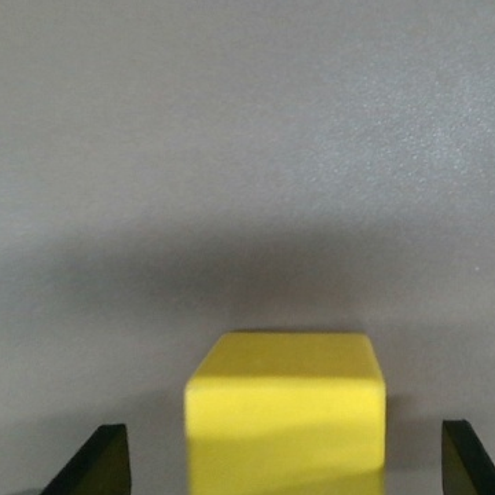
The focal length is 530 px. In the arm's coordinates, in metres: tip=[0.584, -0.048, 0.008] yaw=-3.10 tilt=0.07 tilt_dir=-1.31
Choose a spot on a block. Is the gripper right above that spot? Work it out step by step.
Block: pixel (286, 437)
Where the gripper would land: (285, 432)
Error right in the image ≈ 0.002 m
Error up in the image ≈ 0.011 m
Image right, in the arm's axes = (cos(yaw), sin(yaw)) = (cos(-3.10), sin(-3.10)) = (-0.999, -0.042)
Image up, in the arm's axes = (-sin(yaw), cos(yaw)) = (0.042, -0.999)
Move = error right * image right + error up * image up = 0.002 * (-0.999, -0.042) + 0.011 * (0.042, -0.999) = (-0.002, -0.011) m
Target = tip + move = (0.584, -0.048) + (-0.002, -0.011) = (0.582, -0.059) m
Length of the move = sqrt((-0.002)^2 + (-0.011)^2) = 0.011 m
Lined up (within 0.02 m)? 0.011 < 0.02, so yes
